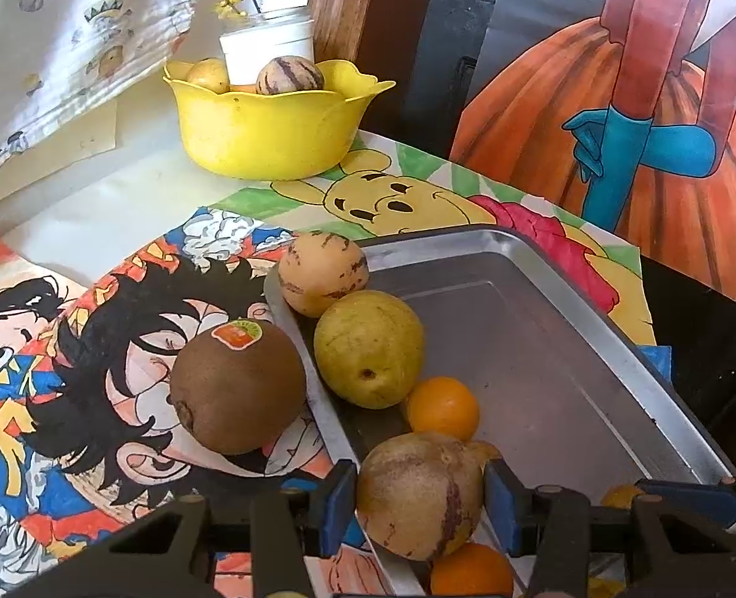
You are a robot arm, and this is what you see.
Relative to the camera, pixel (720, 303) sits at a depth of 67.0cm.
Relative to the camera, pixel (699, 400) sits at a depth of 78.0cm.
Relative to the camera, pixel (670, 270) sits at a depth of 68.5cm.
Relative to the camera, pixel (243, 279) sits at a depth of 29.7cm.
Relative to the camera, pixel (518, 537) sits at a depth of 9.0cm.
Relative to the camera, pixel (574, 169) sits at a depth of 67.1cm.
